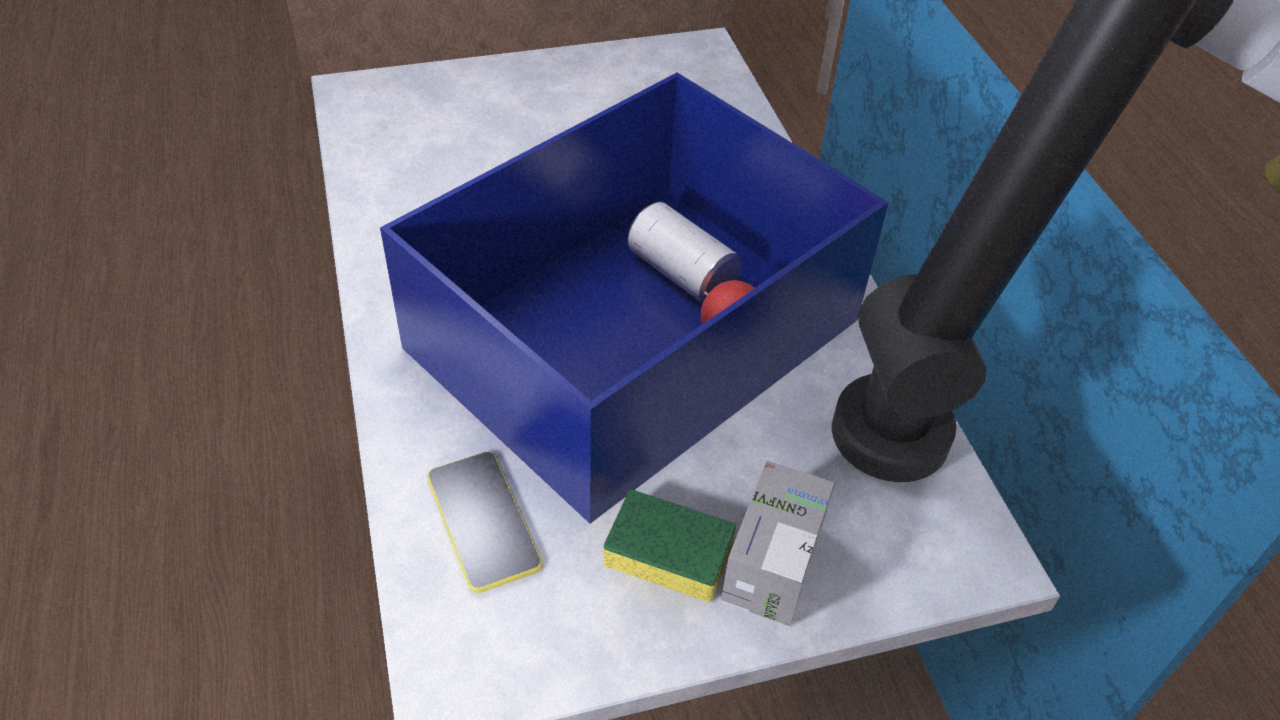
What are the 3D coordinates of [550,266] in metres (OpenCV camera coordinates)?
(-0.103, -0.107, 1.259)

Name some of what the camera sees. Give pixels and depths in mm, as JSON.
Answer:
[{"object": "can", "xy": [682, 250], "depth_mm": 1197}, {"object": "sponge", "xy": [669, 545], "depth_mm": 978}]

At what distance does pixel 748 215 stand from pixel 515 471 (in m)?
0.42

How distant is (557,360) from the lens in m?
1.16

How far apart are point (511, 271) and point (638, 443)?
0.31 m

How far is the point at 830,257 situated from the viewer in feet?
3.52

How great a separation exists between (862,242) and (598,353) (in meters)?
0.30

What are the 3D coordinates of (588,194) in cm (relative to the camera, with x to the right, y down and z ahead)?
(-5.8, -18.7, 123.8)

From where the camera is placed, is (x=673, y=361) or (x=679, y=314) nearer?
(x=673, y=361)

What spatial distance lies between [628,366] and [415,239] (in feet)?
0.84

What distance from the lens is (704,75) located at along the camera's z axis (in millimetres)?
1533

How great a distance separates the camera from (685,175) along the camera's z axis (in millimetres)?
1311

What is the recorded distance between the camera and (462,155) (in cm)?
139.4

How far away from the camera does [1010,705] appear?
5.124 feet

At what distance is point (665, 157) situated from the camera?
1.30 m

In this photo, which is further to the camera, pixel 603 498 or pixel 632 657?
pixel 603 498

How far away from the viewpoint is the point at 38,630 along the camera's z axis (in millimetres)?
1811

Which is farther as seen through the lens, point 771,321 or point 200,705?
point 200,705
